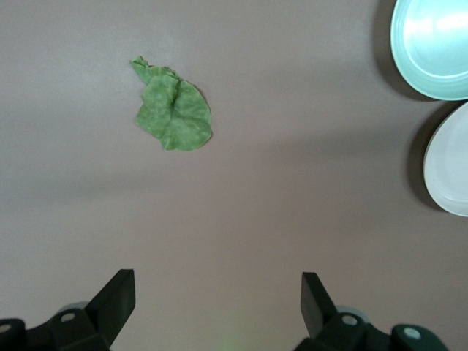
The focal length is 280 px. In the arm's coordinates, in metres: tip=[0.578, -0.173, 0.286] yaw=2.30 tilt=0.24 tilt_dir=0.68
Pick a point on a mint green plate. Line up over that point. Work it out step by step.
Mint green plate: pixel (429, 28)
Going straight down, the gripper lands at: (231, 158)
Error right in the picture: about 0.266 m
Error up in the picture: about 0.174 m
Picture right, in the arm's axes = (cos(yaw), sin(yaw)) = (cos(2.30), sin(2.30)) = (-0.666, 0.746)
Picture up, in the arm's axes = (-sin(yaw), cos(yaw)) = (-0.746, -0.666)
Move = error right * picture right + error up * picture up = 0.266 * (-0.666, 0.746) + 0.174 * (-0.746, -0.666) = (-0.307, 0.083) m
New position = tip + move = (0.578, -0.173) + (-0.307, 0.083) = (0.271, -0.090) m
Distance to move = sqrt((-0.307)^2 + 0.083^2) = 0.318 m
Lined up before moving (within 0.02 m)? 0.318 >= 0.02, so no
